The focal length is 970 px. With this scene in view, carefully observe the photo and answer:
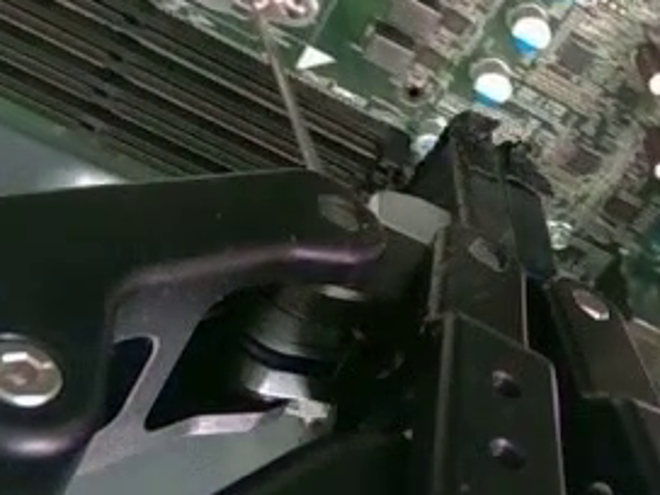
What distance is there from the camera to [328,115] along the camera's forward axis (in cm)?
22.2

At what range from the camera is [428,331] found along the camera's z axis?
0.099m

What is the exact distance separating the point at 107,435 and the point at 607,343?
58mm

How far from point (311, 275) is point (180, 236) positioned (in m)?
0.017

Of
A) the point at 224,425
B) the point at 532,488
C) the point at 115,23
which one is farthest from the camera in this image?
the point at 115,23

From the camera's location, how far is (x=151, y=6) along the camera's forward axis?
0.212 m

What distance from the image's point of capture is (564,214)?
0.762ft

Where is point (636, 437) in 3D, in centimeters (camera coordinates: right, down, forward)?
(3.0, 1.9, 9.2)

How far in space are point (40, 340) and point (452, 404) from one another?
3.5 centimetres

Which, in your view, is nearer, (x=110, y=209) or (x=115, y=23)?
(x=110, y=209)

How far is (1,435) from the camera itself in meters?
0.067

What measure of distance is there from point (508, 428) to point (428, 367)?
0.45 inches

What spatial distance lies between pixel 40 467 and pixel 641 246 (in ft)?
0.634

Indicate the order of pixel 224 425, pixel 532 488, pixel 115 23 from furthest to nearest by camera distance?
pixel 115 23 > pixel 224 425 > pixel 532 488

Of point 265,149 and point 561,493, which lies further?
point 265,149

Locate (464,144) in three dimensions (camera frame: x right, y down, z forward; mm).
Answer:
(21, -16, 150)

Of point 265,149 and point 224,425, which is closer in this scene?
point 224,425

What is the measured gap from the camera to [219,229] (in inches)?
3.87

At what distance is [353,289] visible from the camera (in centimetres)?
11.0

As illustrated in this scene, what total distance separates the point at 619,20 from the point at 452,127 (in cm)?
7.0

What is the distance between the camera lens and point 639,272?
0.774 ft

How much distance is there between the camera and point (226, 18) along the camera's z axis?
0.693 feet

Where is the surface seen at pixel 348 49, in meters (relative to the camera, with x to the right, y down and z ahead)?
(0.004, -0.044, 0.213)
